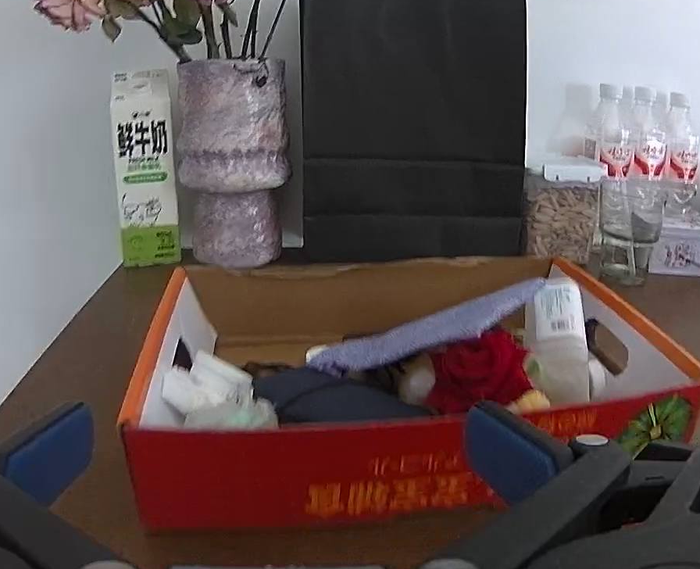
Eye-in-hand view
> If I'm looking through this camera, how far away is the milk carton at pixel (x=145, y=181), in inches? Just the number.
26
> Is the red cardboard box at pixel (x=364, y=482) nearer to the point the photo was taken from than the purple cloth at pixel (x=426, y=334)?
Yes
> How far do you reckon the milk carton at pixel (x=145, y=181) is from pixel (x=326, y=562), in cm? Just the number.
51
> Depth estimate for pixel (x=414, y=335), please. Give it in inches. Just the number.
14
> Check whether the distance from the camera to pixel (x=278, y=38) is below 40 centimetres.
No
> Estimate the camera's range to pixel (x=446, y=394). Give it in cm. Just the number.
31
